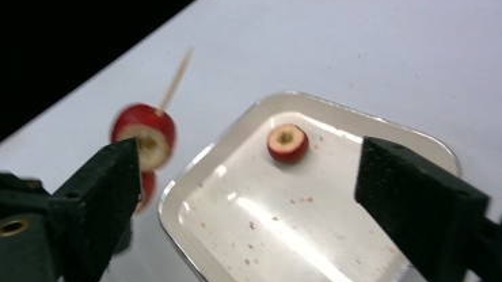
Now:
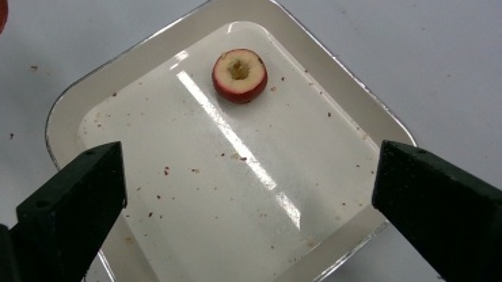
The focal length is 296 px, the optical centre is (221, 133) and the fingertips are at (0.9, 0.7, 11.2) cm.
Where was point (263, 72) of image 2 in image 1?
[303, 133]
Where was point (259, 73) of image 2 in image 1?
[300, 135]
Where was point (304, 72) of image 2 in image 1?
[336, 130]
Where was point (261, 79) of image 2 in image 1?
[303, 138]
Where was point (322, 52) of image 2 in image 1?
[343, 111]
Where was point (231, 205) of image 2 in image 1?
[311, 237]
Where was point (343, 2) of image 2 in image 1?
[348, 79]
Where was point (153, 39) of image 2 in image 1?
[218, 143]
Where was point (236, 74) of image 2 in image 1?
[283, 141]
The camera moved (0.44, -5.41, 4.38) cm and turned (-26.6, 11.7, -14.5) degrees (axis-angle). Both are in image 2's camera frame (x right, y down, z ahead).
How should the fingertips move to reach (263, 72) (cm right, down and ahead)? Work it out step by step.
Same point in image 1: (303, 133)
Lens distortion: small
Corrected for the turn = (303, 133) rotated by (26.6, -11.7, 14.5) degrees = (261, 4)
Disparity in y = 4 − 72 = -68 px
Pixels from centre = 4 − 133 = -129 px
Depth = (focal length × move down − pixels from centre × move ahead) ÷ disparity = (296 × (-5.41) − (-129) × 4.38) ÷ (-68) = (-1601.36 − (-565.02)) ÷ (-68) = -1036.34 ÷ (-68) = 15.2 cm
Right of the camera = (x − centre x) × depth ÷ focal length = (263 − 221) × 15.2 ÷ 296 = 2.2 cm
Down from the camera = (y − centre y) × depth ÷ focal length = (72 − 133) × 15.2 ÷ 296 = -3.1 cm
From the fingertips = (right, down, depth) − fingertips = (2.2, -3.1, 15.2) − (0.9, 0.7, 11.2) = (1.3, -3.8, 4.0) cm
Between the fingers? no
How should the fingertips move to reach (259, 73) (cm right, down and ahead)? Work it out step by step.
Same point in image 1: (300, 135)
Lens distortion: small
Corrected for the turn = (300, 135) rotated by (26.6, -11.7, 14.5) degrees = (257, 5)
Disparity in y = 5 − 73 = -68 px
Pixels from centre = 5 − 133 = -128 px
Depth = (focal length × move down − pixels from centre × move ahead) ÷ disparity = (296 × (-5.41) − (-128) × 4.38) ÷ (-68) = (-1601.36 − (-560.64)) ÷ (-68) = -1040.72 ÷ (-68) = 15.3 cm
Right of the camera = (x − centre x) × depth ÷ focal length = (259 − 221) × 15.3 ÷ 296 = 2.0 cm
Down from the camera = (y − centre y) × depth ÷ focal length = (73 − 133) × 15.3 ÷ 296 = -3.1 cm
From the fingertips = (right, down, depth) − fingertips = (2.0, -3.1, 15.3) − (0.9, 0.7, 11.2) = (1.1, -3.8, 4.1) cm
Between the fingers? no
